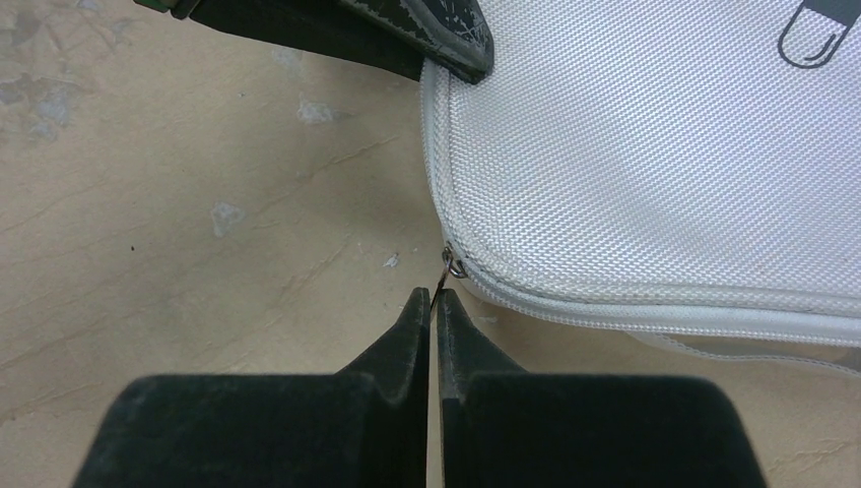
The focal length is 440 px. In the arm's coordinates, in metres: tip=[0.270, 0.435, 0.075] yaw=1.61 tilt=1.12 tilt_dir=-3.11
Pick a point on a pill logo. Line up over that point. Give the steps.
Pill logo: at (811, 22)
Where the gripper would land: (435, 312)
Gap right in the image ≈ 0.117 m
Gap up in the image ≈ 0.080 m
Image right, in the arm's axes = (cos(yaw), sin(yaw)) = (cos(1.61), sin(1.61)) = (-0.039, 0.999)
Image up, in the arm's axes = (-sin(yaw), cos(yaw)) = (-0.999, -0.039)
Move = gap right * image right + gap up * image up = 0.117 * (-0.039, 0.999) + 0.080 * (-0.999, -0.039) = (-0.084, 0.114) m
New position = tip + move = (0.270, 0.435) + (-0.084, 0.114) = (0.186, 0.549) m
Length of the move = sqrt((-0.084)^2 + 0.114^2) = 0.142 m
Lined up already (within 0.02 m)? 0.142 >= 0.02, so no
